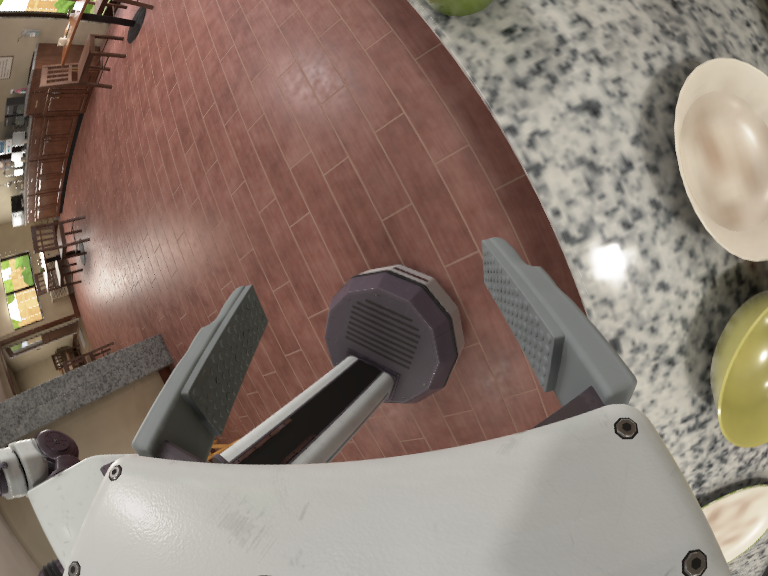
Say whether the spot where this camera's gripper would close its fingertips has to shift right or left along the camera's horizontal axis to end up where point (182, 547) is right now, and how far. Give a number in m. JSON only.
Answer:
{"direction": "left", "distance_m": 0.023}

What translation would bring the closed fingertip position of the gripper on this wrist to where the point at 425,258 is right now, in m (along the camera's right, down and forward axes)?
(0.170, -0.113, 1.127)

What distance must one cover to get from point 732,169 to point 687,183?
68 millimetres

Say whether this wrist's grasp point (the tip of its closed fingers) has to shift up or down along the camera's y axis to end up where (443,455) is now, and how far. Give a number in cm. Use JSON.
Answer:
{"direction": "down", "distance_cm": 2.7}

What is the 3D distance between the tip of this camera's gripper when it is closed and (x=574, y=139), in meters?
0.21

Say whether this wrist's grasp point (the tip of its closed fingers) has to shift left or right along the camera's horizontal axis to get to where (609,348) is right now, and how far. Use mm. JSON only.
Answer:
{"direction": "right", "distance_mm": 63}

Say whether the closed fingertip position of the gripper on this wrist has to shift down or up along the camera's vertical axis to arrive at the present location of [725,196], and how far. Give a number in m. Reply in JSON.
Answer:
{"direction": "up", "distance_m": 0.073}

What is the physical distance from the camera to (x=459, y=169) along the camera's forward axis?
1.12m

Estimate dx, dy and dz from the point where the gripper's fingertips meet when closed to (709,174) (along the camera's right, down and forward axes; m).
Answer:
(0.270, -0.090, 0.014)

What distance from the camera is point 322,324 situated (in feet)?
5.23

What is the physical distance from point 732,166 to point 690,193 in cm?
8.5

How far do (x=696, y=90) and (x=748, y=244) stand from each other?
0.12 m

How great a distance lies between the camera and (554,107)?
21.6 cm

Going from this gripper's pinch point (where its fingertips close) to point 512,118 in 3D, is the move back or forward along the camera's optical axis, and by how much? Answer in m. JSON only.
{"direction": "forward", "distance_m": 0.089}

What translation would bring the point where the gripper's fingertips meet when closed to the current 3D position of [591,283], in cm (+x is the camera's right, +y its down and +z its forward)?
(18.3, -0.2, 9.4)

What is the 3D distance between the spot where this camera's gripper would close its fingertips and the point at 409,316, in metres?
0.95

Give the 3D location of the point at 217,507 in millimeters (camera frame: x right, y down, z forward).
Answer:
(-26, 34, 39)

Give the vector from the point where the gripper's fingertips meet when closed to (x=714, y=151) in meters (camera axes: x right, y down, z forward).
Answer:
(0.275, -0.109, 0.006)

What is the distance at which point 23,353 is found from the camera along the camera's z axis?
4124mm

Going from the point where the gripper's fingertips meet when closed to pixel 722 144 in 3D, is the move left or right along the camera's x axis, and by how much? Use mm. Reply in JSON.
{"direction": "right", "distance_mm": 284}
